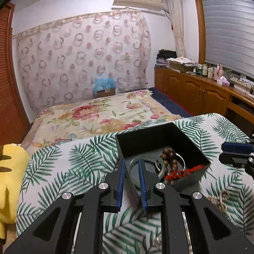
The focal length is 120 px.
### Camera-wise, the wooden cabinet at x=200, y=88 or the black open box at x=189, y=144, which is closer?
It's the black open box.

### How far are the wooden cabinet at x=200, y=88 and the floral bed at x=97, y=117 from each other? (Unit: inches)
I'd say 50.0 inches.

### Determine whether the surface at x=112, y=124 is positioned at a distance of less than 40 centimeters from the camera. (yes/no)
no

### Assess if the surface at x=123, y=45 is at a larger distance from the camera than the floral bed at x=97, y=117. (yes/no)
yes

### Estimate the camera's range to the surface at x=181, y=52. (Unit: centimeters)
Somewhere near 166.2 centimeters.

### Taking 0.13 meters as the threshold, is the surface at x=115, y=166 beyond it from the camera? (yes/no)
yes

